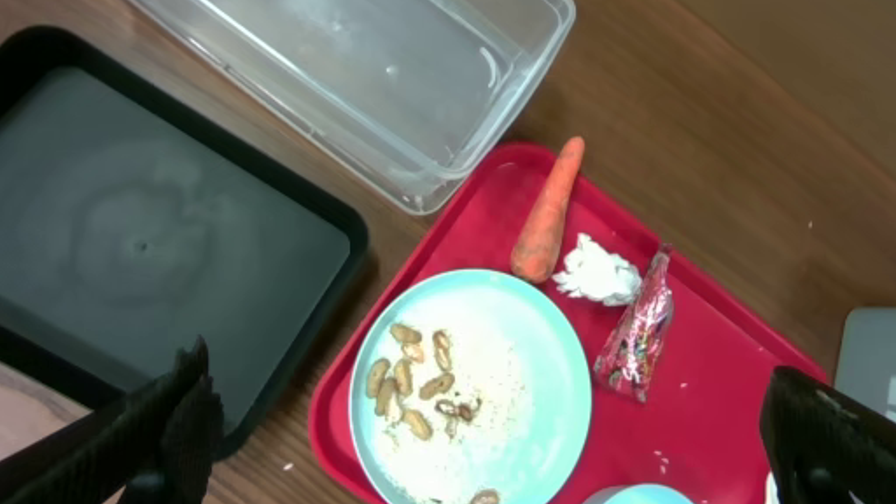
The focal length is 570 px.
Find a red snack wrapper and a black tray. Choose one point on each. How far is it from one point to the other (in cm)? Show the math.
Red snack wrapper: pixel (636, 342), depth ≈ 48.4 cm
Black tray: pixel (130, 238), depth ≈ 39.0 cm
Difference in the image plane ≈ 38.5 cm
Depth difference = 48.4 − 39.0 = 9.4 cm
Straight-line distance = √(difference in the image plane² + depth difference²) = √(38.5² + 9.4²) = 39.6 cm
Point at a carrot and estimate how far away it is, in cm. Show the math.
Pixel: (534, 256)
Opposite edges: (524, 279), (584, 145)
Apparent size = √((584 − 524)² + (279 − 145)²) = 147 px
Actual size ≈ 12.7 cm
Distance from the camera = focal length × actual size / apparent size = 570 × 12.7 / 147 = 49.2 cm
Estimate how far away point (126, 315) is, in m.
0.377
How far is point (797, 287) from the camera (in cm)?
56.6
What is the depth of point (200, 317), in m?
0.390
